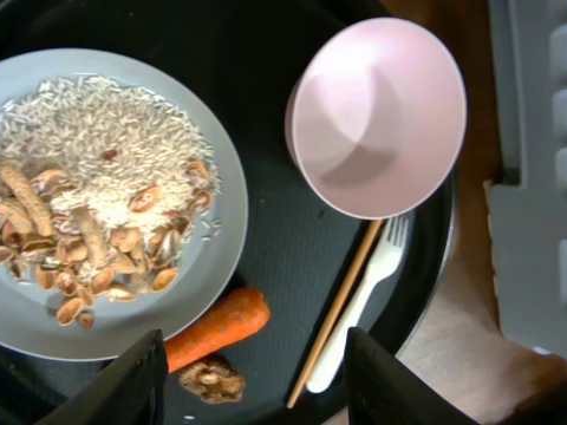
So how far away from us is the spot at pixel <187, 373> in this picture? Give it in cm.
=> about 26.1 centimeters
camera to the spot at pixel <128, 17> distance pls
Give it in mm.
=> about 221 millimeters
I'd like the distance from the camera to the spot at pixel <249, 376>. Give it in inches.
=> about 11.8 inches
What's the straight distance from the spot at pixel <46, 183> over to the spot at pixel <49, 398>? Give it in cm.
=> about 15.2 centimeters
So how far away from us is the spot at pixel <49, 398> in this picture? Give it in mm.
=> about 249 millimeters
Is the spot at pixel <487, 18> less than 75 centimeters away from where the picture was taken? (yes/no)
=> yes
